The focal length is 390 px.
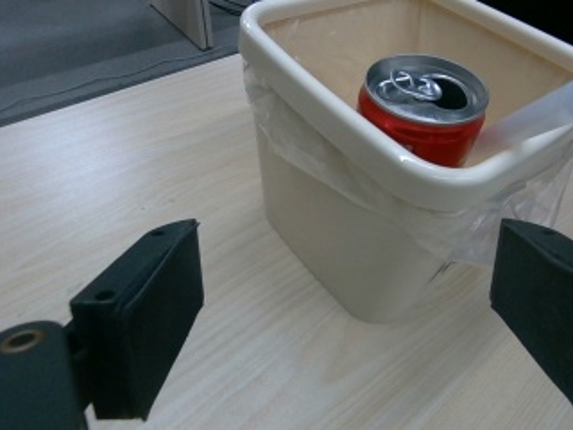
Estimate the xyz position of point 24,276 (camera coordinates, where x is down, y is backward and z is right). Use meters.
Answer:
(0.042, -0.276, -0.176)

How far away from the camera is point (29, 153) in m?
0.35

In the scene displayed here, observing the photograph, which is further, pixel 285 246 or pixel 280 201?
pixel 285 246

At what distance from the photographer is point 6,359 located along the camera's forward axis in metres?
0.06

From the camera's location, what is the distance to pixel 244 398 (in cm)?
22.8

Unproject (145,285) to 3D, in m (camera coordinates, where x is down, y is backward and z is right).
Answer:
(0.013, -0.072, -0.025)

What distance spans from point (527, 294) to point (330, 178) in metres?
0.12

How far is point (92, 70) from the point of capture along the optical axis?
5.125 ft

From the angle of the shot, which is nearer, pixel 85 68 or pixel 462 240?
pixel 462 240

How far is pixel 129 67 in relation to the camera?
1.58m

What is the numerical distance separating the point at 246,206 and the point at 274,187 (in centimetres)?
6.2

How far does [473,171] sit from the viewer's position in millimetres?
139

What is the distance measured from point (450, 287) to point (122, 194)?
0.27 meters

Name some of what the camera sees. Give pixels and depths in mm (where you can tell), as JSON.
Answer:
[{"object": "bin", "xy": [369, 233], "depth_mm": 191}, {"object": "clear liner", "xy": [513, 196]}, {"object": "can", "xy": [423, 108], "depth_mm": 155}]

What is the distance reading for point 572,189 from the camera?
1.120 ft

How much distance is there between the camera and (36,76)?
1526mm

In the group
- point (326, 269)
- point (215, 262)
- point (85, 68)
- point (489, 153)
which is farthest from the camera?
point (85, 68)

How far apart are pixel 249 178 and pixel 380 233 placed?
176mm
